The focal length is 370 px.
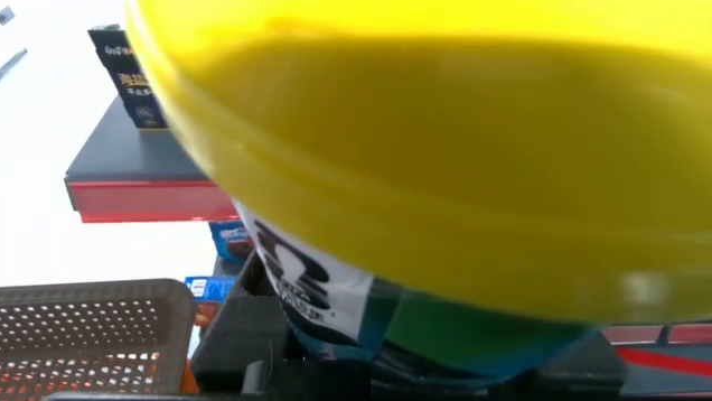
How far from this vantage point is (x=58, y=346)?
35.3 centimetres

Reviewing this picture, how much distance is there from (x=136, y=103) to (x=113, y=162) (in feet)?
0.201

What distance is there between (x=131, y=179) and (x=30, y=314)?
0.152 m

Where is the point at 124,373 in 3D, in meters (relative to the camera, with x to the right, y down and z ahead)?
(-0.226, 0.170, 0.351)

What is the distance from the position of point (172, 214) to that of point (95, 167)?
0.084 metres

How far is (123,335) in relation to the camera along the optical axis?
0.353 m

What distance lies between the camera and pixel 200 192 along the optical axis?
1.119 ft

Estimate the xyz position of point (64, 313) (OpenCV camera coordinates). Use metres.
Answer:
(-0.270, 0.104, 0.332)

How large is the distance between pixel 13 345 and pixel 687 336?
1.081 m

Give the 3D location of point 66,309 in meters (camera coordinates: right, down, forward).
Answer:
(-0.265, 0.100, 0.329)

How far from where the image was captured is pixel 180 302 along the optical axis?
328 millimetres

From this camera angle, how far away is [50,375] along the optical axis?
0.347 metres

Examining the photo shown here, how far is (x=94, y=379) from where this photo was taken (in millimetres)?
347

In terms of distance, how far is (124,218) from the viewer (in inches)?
13.78

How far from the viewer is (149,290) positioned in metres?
0.331

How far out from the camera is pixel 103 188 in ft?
1.105
